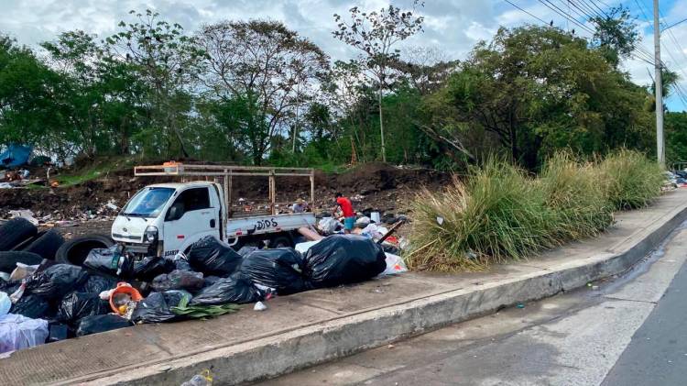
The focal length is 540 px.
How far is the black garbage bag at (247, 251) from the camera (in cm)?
897.7
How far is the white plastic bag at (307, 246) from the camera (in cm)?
854.7
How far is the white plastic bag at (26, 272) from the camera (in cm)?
647.7
